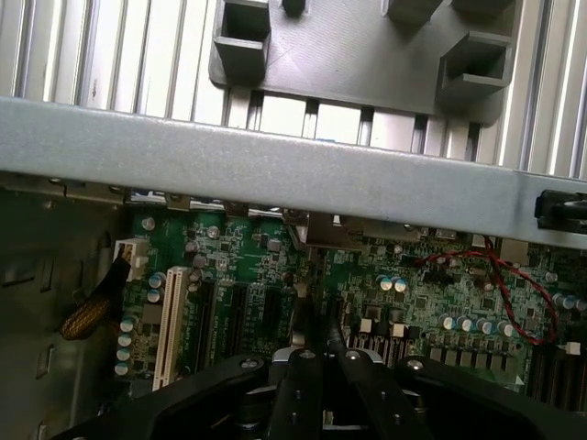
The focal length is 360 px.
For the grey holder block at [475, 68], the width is 0.046 meters.
